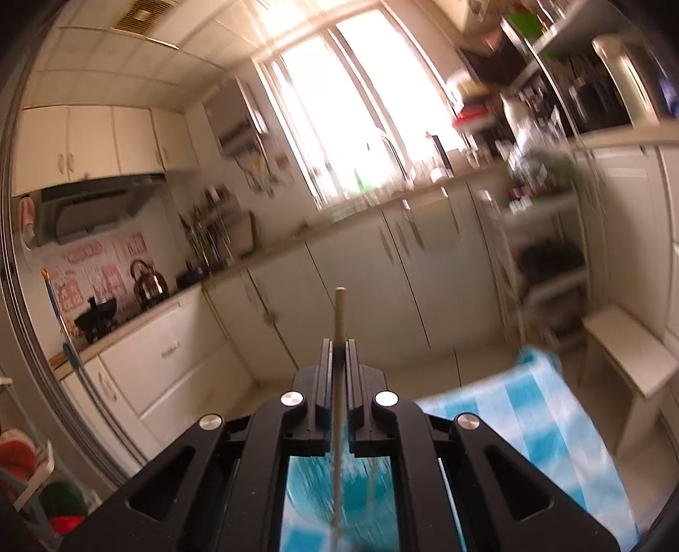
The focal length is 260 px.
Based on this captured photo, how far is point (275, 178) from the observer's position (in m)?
1.644

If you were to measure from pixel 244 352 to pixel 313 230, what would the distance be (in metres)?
0.890

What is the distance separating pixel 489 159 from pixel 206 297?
1.688 m

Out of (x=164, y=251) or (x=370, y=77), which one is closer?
(x=370, y=77)

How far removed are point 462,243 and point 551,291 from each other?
428mm

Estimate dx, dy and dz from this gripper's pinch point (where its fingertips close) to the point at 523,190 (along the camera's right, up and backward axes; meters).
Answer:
(0.626, 0.358, -0.561)

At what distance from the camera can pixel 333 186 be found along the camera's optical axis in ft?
5.364

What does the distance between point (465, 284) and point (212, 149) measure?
1960 millimetres

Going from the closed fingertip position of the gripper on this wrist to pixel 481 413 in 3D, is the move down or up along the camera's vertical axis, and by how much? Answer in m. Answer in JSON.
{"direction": "down", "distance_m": 0.174}

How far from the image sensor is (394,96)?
1340 mm

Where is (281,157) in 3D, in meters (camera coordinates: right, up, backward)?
(-0.400, 0.860, -1.592)

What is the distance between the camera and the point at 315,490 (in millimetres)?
317

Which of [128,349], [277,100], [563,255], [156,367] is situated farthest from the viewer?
[277,100]

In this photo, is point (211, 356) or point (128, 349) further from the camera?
point (211, 356)

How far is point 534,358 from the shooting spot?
38.7cm

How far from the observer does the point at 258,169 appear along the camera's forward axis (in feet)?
5.366

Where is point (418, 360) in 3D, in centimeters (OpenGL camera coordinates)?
(39.2, -38.2, -123.6)

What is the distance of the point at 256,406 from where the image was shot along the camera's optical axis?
1373 mm

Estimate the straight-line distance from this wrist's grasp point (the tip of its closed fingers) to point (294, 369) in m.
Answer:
1.414

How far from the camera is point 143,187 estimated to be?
1183 millimetres

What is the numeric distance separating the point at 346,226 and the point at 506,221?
2.139 feet

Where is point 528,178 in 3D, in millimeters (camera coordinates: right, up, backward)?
(608, 344, -629)

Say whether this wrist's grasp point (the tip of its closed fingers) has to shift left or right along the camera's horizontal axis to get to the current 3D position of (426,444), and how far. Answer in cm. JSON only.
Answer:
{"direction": "right", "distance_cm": 2.2}

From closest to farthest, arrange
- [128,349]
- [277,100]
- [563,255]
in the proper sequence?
[563,255]
[128,349]
[277,100]

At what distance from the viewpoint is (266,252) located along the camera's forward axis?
1242 millimetres

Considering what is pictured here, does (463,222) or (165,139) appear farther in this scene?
(165,139)

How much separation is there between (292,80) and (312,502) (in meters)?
2.172
